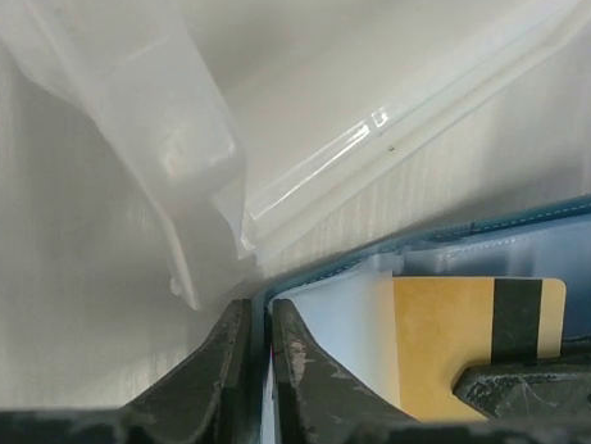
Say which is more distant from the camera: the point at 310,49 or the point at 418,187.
The point at 418,187
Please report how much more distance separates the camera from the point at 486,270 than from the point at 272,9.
Around 0.041 m
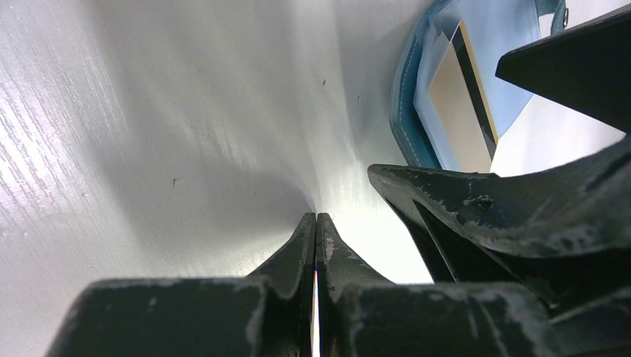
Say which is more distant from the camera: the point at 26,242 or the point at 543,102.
The point at 543,102
